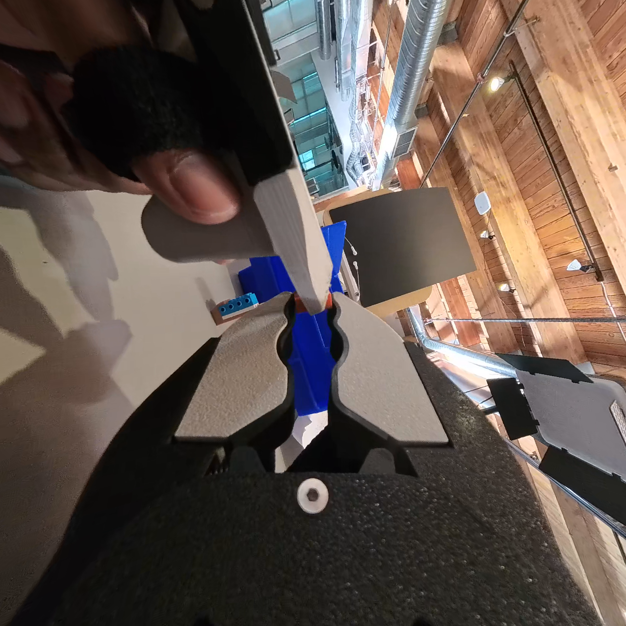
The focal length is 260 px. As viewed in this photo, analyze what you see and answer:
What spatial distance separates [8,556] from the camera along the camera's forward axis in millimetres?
77

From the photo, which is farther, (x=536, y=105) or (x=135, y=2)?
(x=536, y=105)

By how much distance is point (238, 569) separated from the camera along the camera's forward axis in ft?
0.14

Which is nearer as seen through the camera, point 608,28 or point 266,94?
point 266,94

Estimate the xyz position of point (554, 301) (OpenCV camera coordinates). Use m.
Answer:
(2.903, -0.143, 3.158)

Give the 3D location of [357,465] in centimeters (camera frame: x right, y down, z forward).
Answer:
(1.7, 5.8, 10.1)

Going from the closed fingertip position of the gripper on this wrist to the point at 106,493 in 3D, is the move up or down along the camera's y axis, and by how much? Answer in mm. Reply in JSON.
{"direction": "down", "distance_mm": 45}

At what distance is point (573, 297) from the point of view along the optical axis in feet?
9.91

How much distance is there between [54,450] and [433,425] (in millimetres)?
129

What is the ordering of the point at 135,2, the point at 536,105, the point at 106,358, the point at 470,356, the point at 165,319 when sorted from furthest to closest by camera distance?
the point at 470,356
the point at 536,105
the point at 165,319
the point at 106,358
the point at 135,2

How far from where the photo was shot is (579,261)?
2789 mm

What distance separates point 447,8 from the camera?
8.299 ft

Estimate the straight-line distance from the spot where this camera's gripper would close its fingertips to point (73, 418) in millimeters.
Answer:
115

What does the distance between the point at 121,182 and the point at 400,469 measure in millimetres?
137

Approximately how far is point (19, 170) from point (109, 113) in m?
0.07

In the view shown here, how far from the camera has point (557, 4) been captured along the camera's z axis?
207.6 cm

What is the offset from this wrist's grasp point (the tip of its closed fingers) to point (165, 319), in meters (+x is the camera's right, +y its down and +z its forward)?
(-0.099, 0.013, 0.033)

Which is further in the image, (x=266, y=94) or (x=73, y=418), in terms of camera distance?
(x=73, y=418)

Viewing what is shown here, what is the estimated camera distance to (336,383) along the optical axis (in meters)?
0.08

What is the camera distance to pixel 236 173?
0.08 meters

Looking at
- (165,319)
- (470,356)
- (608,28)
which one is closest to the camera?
(165,319)

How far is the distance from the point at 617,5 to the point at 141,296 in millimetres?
3549

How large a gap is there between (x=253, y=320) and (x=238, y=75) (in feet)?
0.24

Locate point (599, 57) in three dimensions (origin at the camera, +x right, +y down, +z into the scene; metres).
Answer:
(2.221, -1.985, 2.039)

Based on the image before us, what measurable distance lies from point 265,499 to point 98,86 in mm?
98

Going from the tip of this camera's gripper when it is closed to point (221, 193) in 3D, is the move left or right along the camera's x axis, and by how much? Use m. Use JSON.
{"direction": "left", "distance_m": 0.027}

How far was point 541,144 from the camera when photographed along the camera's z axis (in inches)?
108.59
